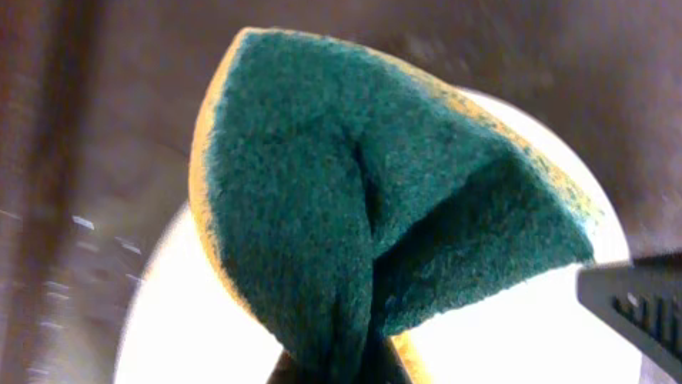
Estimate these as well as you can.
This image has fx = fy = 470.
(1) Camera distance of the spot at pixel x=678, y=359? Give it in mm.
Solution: Roughly 162 millimetres.
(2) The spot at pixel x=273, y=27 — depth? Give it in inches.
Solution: About 6.1 inches from the camera.
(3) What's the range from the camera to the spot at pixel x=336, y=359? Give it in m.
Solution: 0.074 metres from the camera.
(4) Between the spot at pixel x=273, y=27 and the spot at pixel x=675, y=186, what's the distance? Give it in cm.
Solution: They're about 19.6 centimetres apart.
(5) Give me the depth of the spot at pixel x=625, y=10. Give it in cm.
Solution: 20.0 centimetres.
